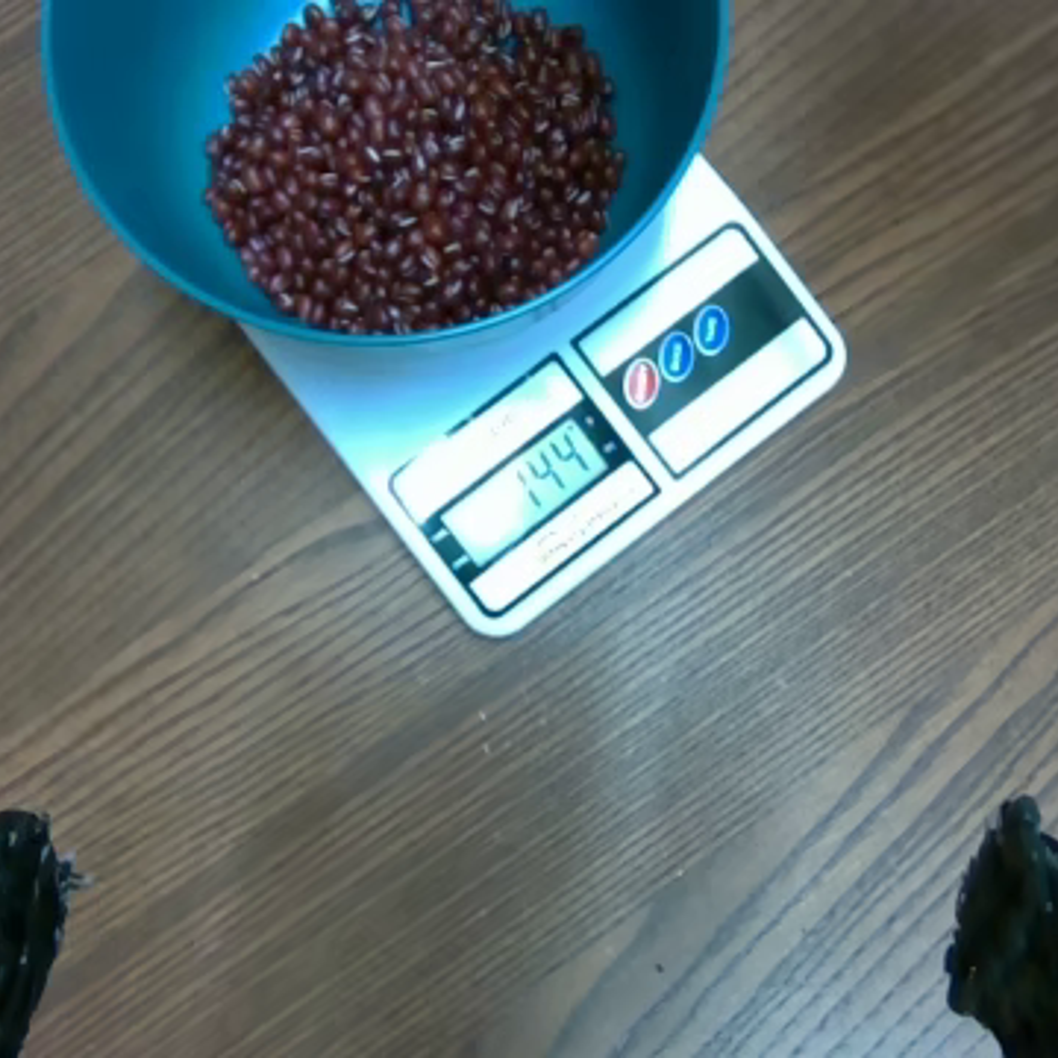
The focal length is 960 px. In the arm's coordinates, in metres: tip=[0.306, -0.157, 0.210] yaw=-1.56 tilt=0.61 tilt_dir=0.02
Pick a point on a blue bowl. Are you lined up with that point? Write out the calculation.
Blue bowl: pixel (142, 57)
Going straight down, the gripper lands at: (526, 736)
Offset right in the image ≈ -0.107 m
Offset up in the image ≈ 0.186 m
Image right, in the arm's axes = (cos(yaw), sin(yaw)) = (cos(-1.56), sin(-1.56)) = (0.011, -1.000)
Image up, in the arm's axes = (-sin(yaw), cos(yaw)) = (1.000, 0.011)
Move = offset right × image right + offset up × image up = -0.107 × (0.011, -1.000) + 0.186 × (1.000, 0.011) = (0.185, 0.109) m
New position = tip + move = (0.306, -0.157) + (0.185, 0.109) = (0.491, -0.048) m
Length of the move = √(0.185² + 0.109²) = 0.215 m
Lined up (within 0.02 m)? 0.215 ≥ 0.02, so no
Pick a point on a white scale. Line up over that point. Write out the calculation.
White scale: pixel (527, 439)
Going straight down, the gripper lands at: (526, 736)
Offset right in the image ≈ 0.000 m
Offset up in the image ≈ 0.093 m
Image right, in the arm's axes = (cos(yaw), sin(yaw)) = (cos(-1.56), sin(-1.56)) = (0.011, -1.000)
Image up, in the arm's axes = (-sin(yaw), cos(yaw)) = (1.000, 0.011)
Move = offset right × image right + offset up × image up = 0.000 × (0.011, -1.000) + 0.093 × (1.000, 0.011) = (0.093, 0.001) m
New position = tip + move = (0.306, -0.157) + (0.093, 0.001) = (0.399, -0.156) m
Length of the move = √(0.093² + 0.001²) = 0.093 m
Lined up before moving (within 0.02 m)? 0.093 ≥ 0.02, so no
